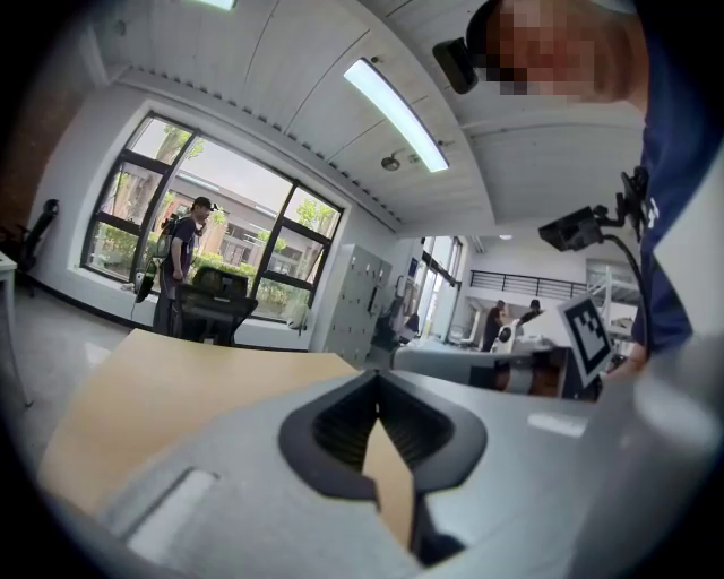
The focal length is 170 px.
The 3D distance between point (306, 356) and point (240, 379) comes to 40 centimetres.
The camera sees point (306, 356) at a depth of 82 centimetres.
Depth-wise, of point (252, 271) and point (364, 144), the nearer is point (364, 144).
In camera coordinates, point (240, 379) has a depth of 44 centimetres.
